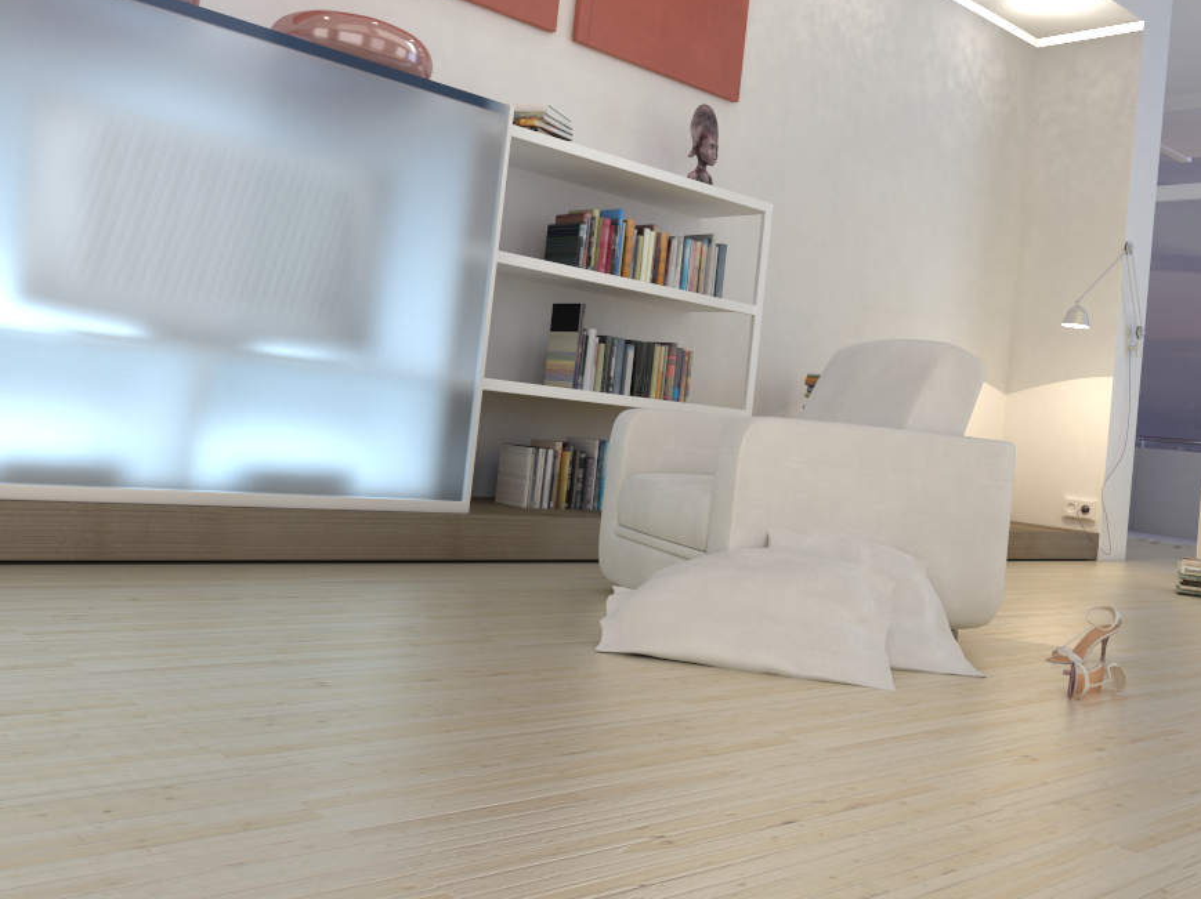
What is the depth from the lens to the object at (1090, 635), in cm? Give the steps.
Opposite edges: (1106, 605), (1059, 662)
True size across the line of sight ≈ 20.4 cm
Size in the image = √((1106 - 1059)² + (662 - 605)²) = 74 px
Focal length ≈ 1230 px
Depth = focal length · true size / size in the image = 1230 · 20.4 / 74 = 339.1 cm
